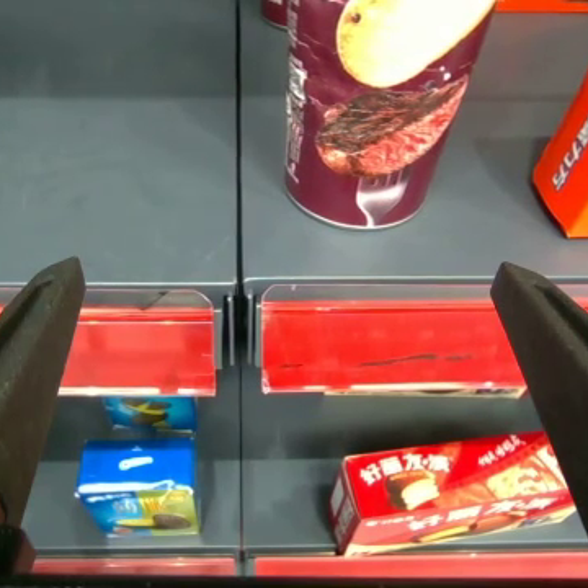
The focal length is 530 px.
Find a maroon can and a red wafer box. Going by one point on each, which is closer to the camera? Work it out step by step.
Maroon can: pixel (381, 51), depth ≈ 17.4 cm
Red wafer box: pixel (428, 495), depth ≈ 45.7 cm
Compare the depths: 17.4 < 45.7
Closer: maroon can
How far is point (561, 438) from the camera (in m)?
0.097
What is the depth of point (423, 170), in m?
0.216
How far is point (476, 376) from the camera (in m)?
0.222
